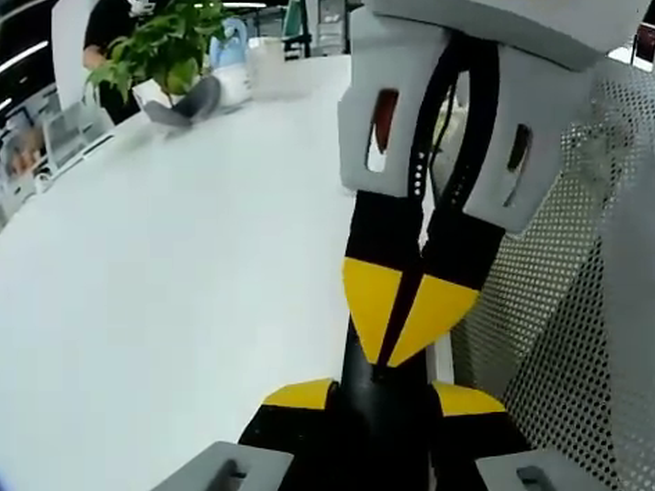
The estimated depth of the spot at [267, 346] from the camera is 0.150 metres.
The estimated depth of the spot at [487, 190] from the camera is 0.077 metres.
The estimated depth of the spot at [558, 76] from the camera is 0.057 metres.
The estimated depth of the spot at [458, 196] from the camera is 0.082 metres.
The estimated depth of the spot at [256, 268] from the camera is 0.196 metres.
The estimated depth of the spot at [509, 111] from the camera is 0.068 metres.
